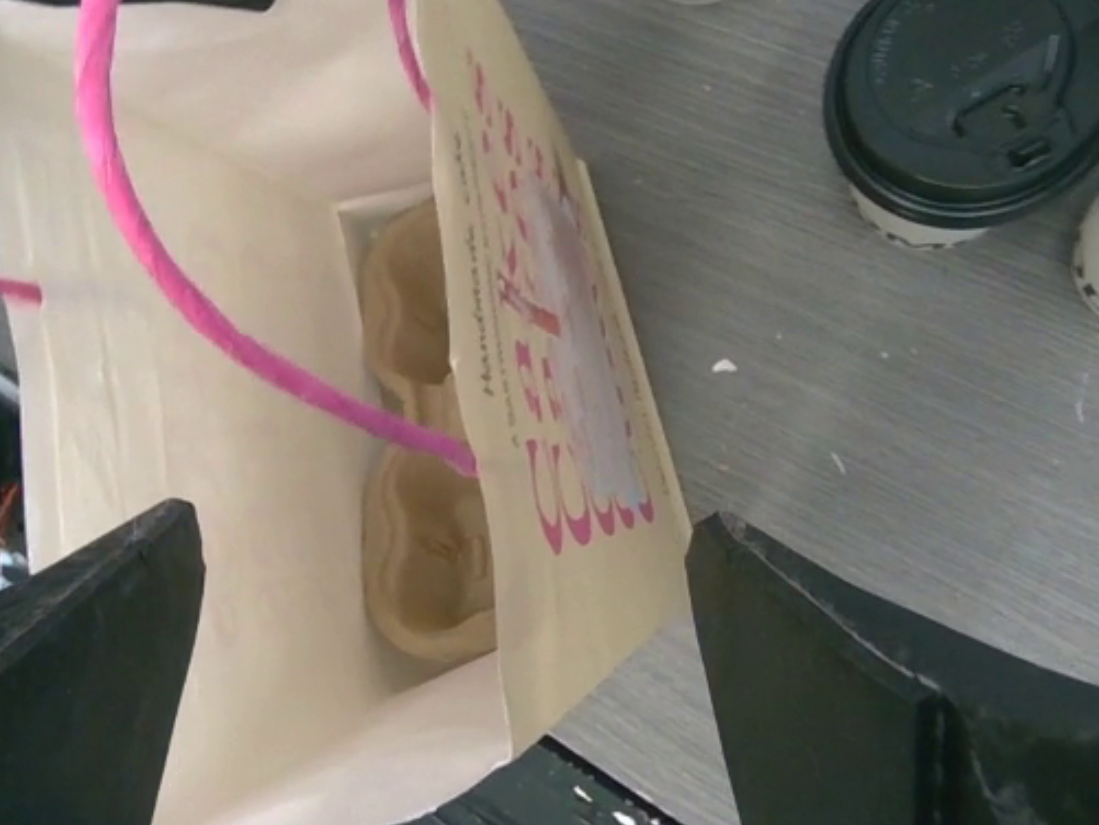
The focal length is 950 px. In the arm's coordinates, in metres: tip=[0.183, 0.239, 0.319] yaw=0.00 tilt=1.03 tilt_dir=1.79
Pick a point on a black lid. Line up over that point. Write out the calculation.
Black lid: at (975, 91)
Spot straight below the gripper: (651, 527)
Error right in the image: about 0.111 m
Error up in the image: about 0.138 m
Image right, in the arm's axes = (cos(yaw), sin(yaw)) = (cos(0.00), sin(0.00)) = (1.000, 0.000)
Image up, in the arm's axes = (-sin(yaw), cos(yaw)) = (0.000, 1.000)
Move = error right * image right + error up * image up = 0.111 * (1.000, 0.000) + 0.138 * (0.000, 1.000) = (0.111, 0.138) m
Target = tip + move = (0.183, 0.239) + (0.111, 0.138) = (0.294, 0.377) m
Distance to move = sqrt(0.111^2 + 0.138^2) = 0.177 m
Lined up before moving (within 0.02 m)? 0.177 >= 0.02, so no
